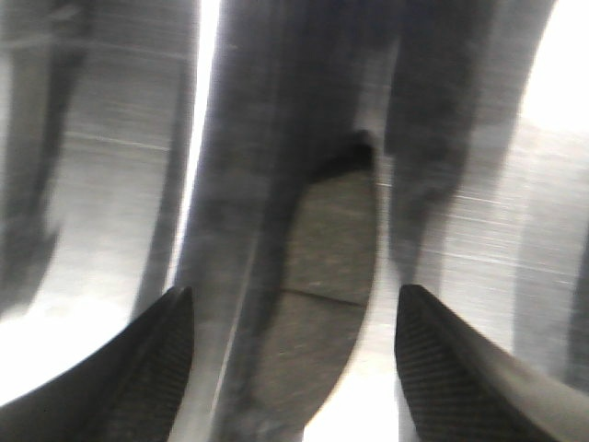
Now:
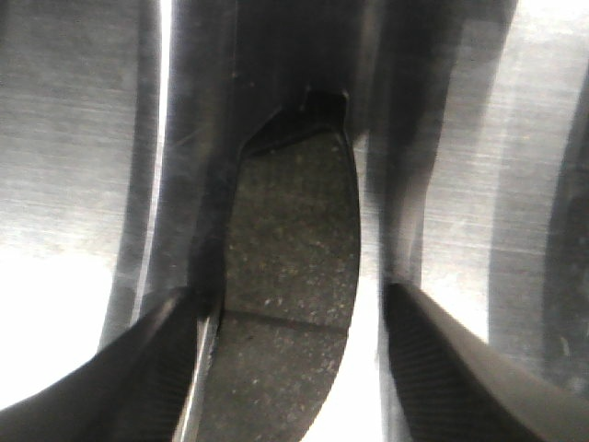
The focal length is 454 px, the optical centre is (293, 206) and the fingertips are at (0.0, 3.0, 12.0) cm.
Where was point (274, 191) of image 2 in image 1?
[326, 205]
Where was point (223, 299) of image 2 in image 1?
[282, 281]
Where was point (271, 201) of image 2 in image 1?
[324, 212]
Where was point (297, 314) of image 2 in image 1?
[339, 294]
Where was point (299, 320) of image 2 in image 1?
[339, 299]
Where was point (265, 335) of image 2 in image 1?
[313, 307]
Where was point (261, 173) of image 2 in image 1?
[319, 193]
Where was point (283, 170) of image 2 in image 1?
[334, 192]
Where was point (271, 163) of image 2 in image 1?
[326, 186]
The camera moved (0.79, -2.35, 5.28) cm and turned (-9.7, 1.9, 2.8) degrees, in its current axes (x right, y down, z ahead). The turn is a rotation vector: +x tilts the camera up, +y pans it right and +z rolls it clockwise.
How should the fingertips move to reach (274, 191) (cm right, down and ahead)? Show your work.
In image 1: (326, 205)
Lens distortion: small
With the camera's turn undone = (326, 205) rotated by (9.7, -1.9, -2.8) degrees = (309, 126)
Parallax in y = 126 − 191 = -65 px
Pixels from centre = 126 − 206 = -80 px
Depth = (focal length × move down − pixels from centre × move ahead) / parallax = (454 × (-2.35) − (-80) × 5.28) / (-65) = (-1066.9 − (-422.4)) / (-65) = -644.5 / (-65) = 9.9 cm
Right of the camera = (x − centre x) × depth / focal length = (274 − 293) × 9.9 / 454 = -0.4 cm
Down from the camera = (y − centre y) × depth / focal length = (191 − 206) × 9.9 / 454 = -0.3 cm
From the fingertips = (right, down, depth) − fingertips = (-0.4, -0.3, 9.9) − (0.0, 3.0, 12.0) = (-0.4, -3.3, -2.1) cm
Between the fingers? no
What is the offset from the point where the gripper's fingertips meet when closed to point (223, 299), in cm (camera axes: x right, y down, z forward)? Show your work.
In image 1: (282, 281)
Lens distortion: small
With the camera's turn undone = (282, 281) rotated by (9.7, -1.9, -2.8) degrees = (269, 204)
Parallax in y = 204 − 299 = -95 px
Pixels from centre = 204 − 206 = -2 px
Depth = (focal length × move down − pixels from centre × move ahead) / parallax = (454 × (-2.35) − (-2) × 5.28) / (-95) = (-1066.9 − (-10.56)) / (-95) = -1056.34 / (-95) = 11.1 cm
Right of the camera = (x − centre x) × depth / focal length = (223 − 293) × 11.1 / 454 = -1.7 cm
Down from the camera = (y − centre y) × depth / focal length = (299 − 206) × 11.1 / 454 = 2.3 cm
From the fingertips = (right, down, depth) − fingertips = (-1.7, 2.3, 11.1) − (0.0, 3.0, 12.0) = (-1.7, -0.7, -0.9) cm
Between the fingers? yes
